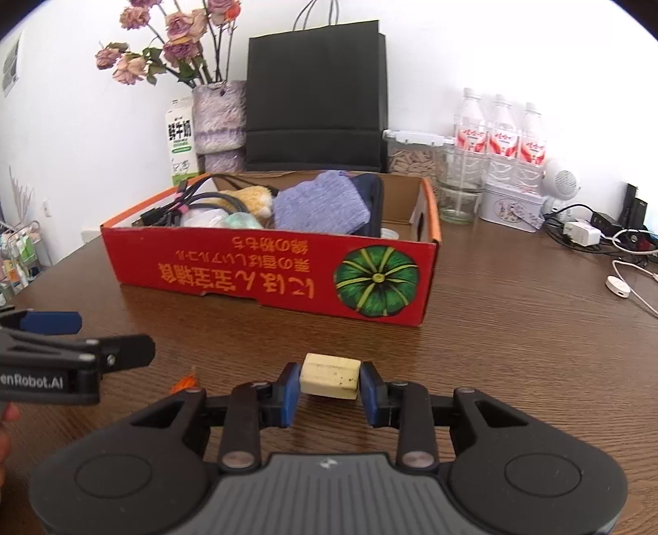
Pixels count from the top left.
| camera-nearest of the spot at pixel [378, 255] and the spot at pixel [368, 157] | The spot at pixel [378, 255] |
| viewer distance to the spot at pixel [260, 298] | 24.6cm |
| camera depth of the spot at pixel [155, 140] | 66.9cm |
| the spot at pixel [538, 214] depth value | 39.9cm |
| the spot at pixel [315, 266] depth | 21.5cm |
